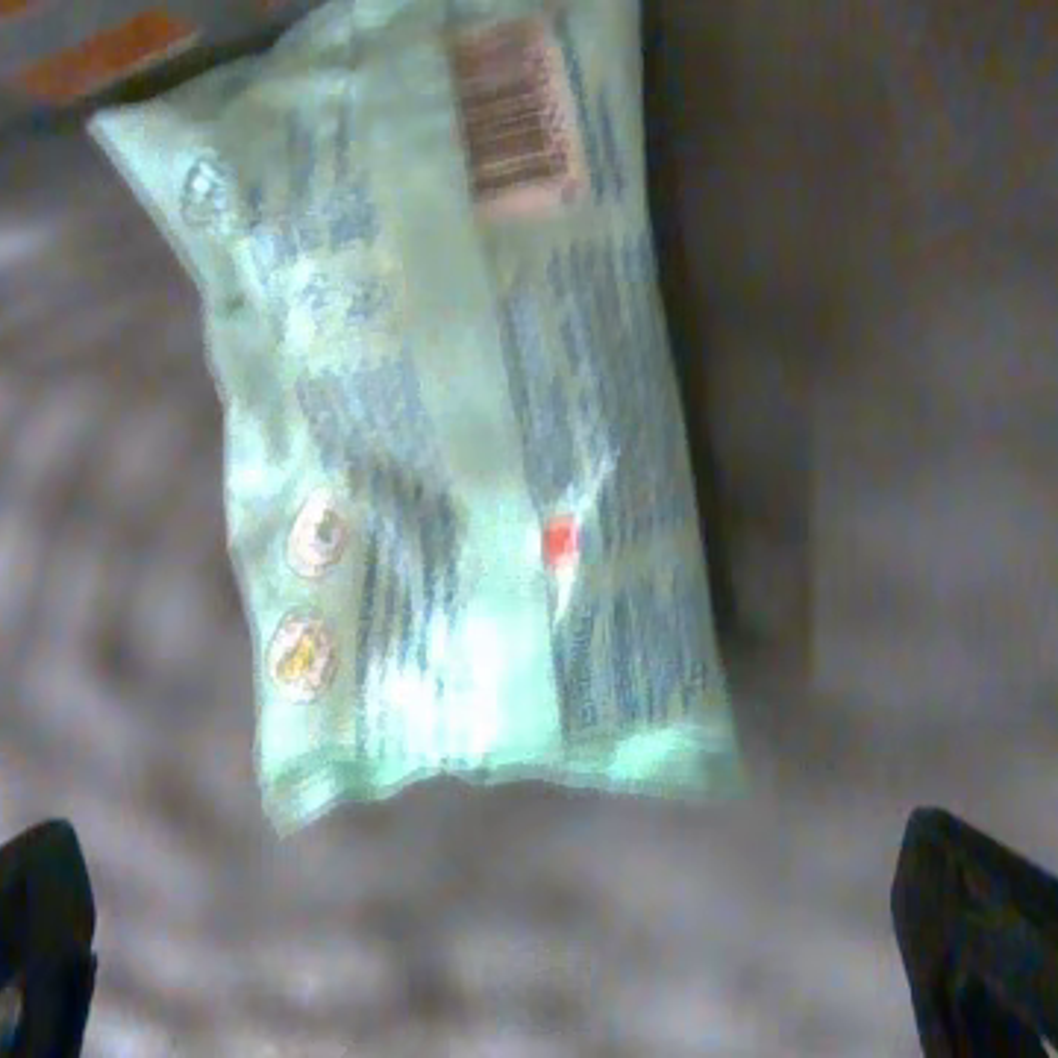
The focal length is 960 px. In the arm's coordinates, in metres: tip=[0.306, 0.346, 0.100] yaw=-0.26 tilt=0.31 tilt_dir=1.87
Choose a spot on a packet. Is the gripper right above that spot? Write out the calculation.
Packet: at (492, 439)
Where the gripper would land: (545, 703)
Offset right in the picture ≈ -0.009 m
Offset up in the picture ≈ 0.038 m
Picture right, in the arm's axes = (cos(yaw), sin(yaw)) = (cos(-0.26), sin(-0.26)) = (0.966, -0.257)
Picture up, in the arm's axes = (-sin(yaw), cos(yaw)) = (0.257, 0.966)
Move = offset right · picture right + offset up · picture up = -0.009 · (0.966, -0.257) + 0.038 · (0.257, 0.966) = (0.001, 0.039) m
Goal = tip + move = (0.306, 0.346) + (0.001, 0.039) = (0.307, 0.385) m
Distance to move = √(0.001² + 0.039²) = 0.039 m
Lined up (within 0.02 m)? 0.039 ≥ 0.02, so no
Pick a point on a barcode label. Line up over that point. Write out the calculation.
Barcode label: at (506, 57)
Where the gripper would land: (545, 703)
Offset right in the picture ≈ -0.008 m
Offset up in the picture ≈ 0.090 m
Picture right, in the arm's axes = (cos(yaw), sin(yaw)) = (cos(-0.26), sin(-0.26)) = (0.966, -0.257)
Picture up, in the arm's axes = (-sin(yaw), cos(yaw)) = (0.257, 0.966)
Move = offset right · picture right + offset up · picture up = -0.008 · (0.966, -0.257) + 0.090 · (0.257, 0.966) = (0.015, 0.089) m
Goal = tip + move = (0.306, 0.346) + (0.015, 0.089) = (0.321, 0.435) m
Distance to move = √(0.015² + 0.089²) = 0.090 m
Lined up before moving (within 0.02 m)? 0.090 ≥ 0.02, so no
